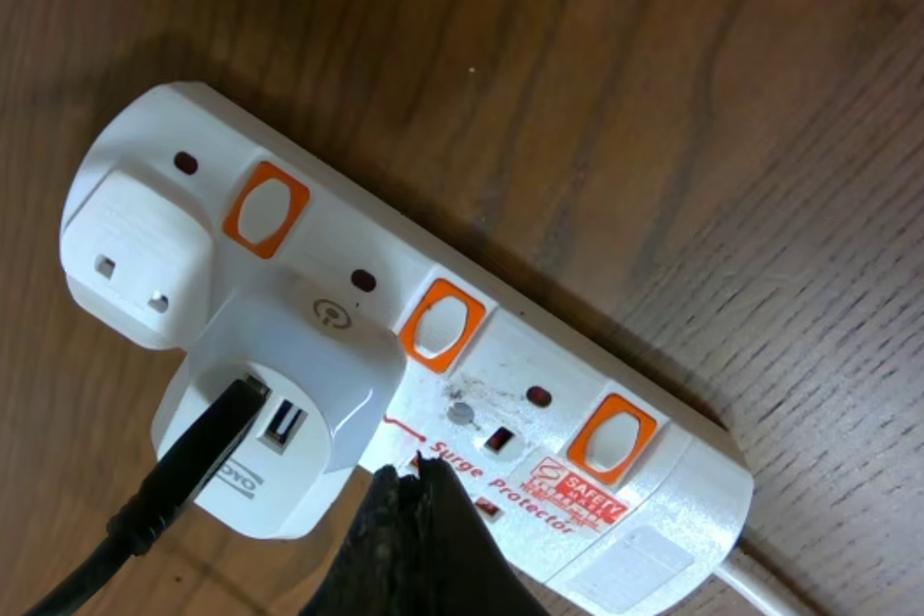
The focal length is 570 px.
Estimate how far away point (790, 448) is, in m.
0.161
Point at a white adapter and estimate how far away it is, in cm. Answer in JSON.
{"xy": [394, 343], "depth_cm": 13.1}
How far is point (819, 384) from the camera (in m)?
0.152
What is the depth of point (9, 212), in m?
0.196
